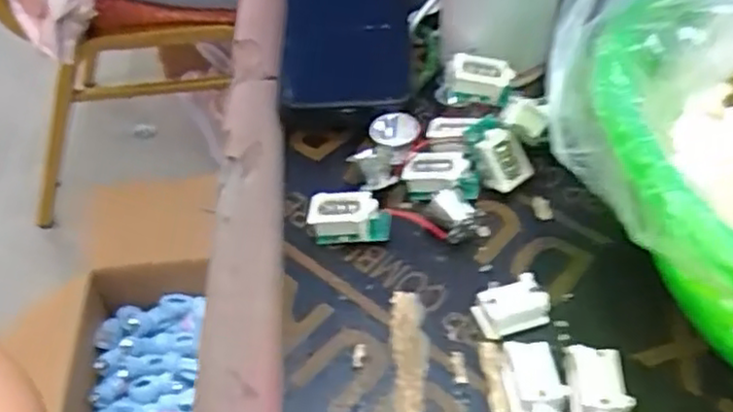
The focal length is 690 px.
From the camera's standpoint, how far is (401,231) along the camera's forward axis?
0.328m

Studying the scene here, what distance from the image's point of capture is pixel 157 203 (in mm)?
1194

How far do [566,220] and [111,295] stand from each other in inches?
33.88

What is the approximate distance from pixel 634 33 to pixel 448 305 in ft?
0.431

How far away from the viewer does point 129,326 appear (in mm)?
1001

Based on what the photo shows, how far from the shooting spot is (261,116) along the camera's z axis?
370mm

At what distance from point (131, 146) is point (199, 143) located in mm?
183

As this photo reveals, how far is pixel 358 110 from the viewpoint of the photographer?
14.06 inches

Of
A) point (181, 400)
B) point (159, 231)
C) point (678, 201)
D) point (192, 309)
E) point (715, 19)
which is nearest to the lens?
point (678, 201)

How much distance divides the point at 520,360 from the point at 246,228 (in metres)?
0.136

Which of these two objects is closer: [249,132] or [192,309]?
[249,132]

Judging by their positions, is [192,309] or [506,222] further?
[192,309]

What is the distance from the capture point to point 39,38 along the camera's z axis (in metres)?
0.952

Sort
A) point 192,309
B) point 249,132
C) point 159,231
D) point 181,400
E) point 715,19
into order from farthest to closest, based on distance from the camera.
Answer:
point 159,231, point 192,309, point 181,400, point 249,132, point 715,19

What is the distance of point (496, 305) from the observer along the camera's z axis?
28.1 centimetres

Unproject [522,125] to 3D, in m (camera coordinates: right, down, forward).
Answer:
(0.073, -0.037, 0.321)

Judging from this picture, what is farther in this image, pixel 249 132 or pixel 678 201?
pixel 249 132

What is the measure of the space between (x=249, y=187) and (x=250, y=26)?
0.421ft

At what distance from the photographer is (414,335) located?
0.286m

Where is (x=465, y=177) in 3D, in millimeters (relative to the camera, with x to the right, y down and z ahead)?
(47, -14, 328)

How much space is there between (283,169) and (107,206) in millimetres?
942

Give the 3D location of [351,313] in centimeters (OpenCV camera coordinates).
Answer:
(-0.6, 4.6, 29.6)

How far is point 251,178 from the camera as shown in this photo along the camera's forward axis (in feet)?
1.117
